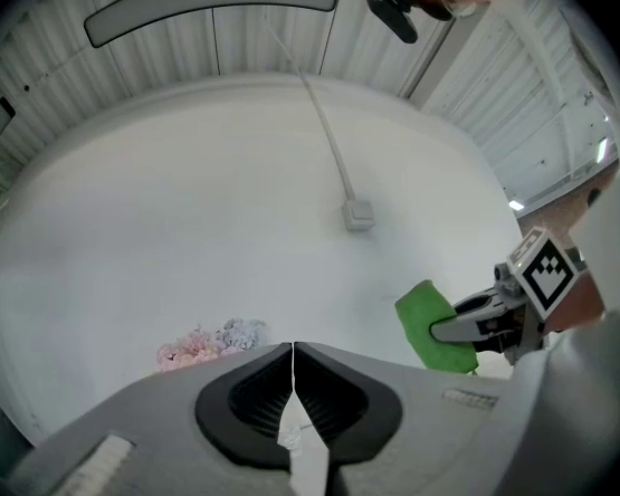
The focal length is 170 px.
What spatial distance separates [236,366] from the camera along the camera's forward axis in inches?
2.58

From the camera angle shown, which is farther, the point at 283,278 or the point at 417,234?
the point at 417,234

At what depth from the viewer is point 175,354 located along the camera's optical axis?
0.576 feet

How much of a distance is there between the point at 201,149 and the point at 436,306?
0.82 metres

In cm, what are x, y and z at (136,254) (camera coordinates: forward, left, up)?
(35.9, 51.8, -1.0)

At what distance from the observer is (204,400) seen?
3.9 centimetres

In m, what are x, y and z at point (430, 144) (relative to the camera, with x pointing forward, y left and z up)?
(0.911, -0.800, 0.683)

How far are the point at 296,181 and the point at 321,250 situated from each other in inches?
10.00

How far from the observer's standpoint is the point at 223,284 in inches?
15.72

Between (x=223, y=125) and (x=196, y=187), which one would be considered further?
(x=223, y=125)

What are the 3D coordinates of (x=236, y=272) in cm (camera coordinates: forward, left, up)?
(41.8, 19.5, -6.3)

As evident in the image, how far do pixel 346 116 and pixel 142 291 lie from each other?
3.750 feet

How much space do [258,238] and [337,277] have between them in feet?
0.82

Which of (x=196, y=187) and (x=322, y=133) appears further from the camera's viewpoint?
(x=322, y=133)

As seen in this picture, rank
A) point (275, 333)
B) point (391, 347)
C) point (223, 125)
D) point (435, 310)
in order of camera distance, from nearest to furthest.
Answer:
point (435, 310) → point (275, 333) → point (391, 347) → point (223, 125)

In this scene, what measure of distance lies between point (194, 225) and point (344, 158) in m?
0.60

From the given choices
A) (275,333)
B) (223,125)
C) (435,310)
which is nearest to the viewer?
(435,310)

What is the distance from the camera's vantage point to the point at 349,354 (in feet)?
0.28

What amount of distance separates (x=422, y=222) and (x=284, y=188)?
0.56 metres

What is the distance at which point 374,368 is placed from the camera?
70 mm

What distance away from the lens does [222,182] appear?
495 mm

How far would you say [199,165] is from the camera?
498mm

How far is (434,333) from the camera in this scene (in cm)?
19.8
